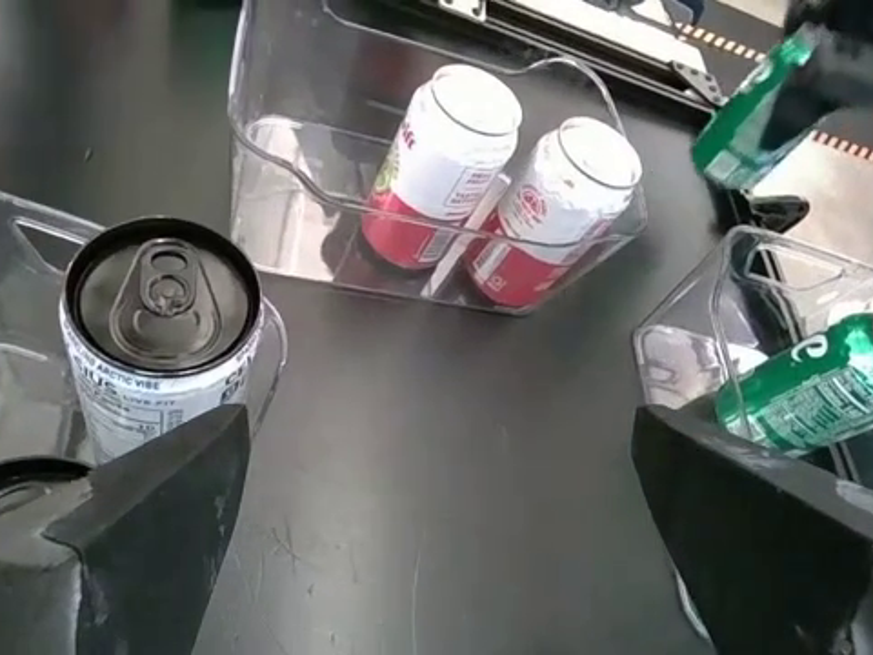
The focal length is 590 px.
gripper to the red-pink can @ <561, 208>: go left or go right?
Options: left | right
right
How far forward is the green soda can @ <868, 372>, measured from the fingertips along where the gripper points?
Options: 21.0 centimeters | 38.0 centimeters | 11.6 centimeters
21.0 centimeters
Please say if the green soda can @ <868, 372> is on the left or right of the tool.
Options: left | right
right
Vertical offset of the red-pink can @ <561, 208> w.r.t. gripper axis, tool frame. (in cm)
Up by 0.2 centimeters
